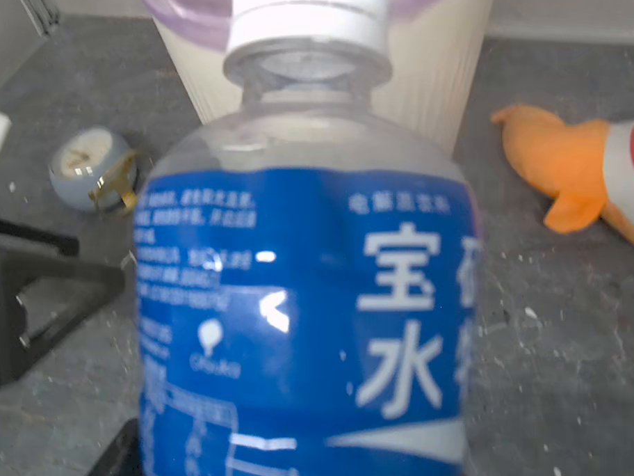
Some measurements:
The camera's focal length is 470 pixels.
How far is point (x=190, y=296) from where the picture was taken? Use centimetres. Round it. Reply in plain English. In camera coordinates, point (x=190, y=296) has a depth of 7 centimetres.
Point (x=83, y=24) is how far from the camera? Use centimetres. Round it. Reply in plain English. The camera sees point (x=83, y=24) at a depth of 71 centimetres.
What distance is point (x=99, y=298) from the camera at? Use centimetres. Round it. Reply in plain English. The z-distance from the camera to point (x=99, y=298) is 28 centimetres.
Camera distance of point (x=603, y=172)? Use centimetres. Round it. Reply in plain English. Point (x=603, y=172) has a depth from the camera of 38 centimetres.
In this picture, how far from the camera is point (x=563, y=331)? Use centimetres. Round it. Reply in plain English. The photo places point (x=563, y=331) at a depth of 39 centimetres.
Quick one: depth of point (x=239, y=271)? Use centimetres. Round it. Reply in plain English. The camera sees point (x=239, y=271) at a depth of 7 centimetres.
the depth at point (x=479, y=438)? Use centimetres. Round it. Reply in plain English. Measured from the camera, point (x=479, y=438) is 36 centimetres away.
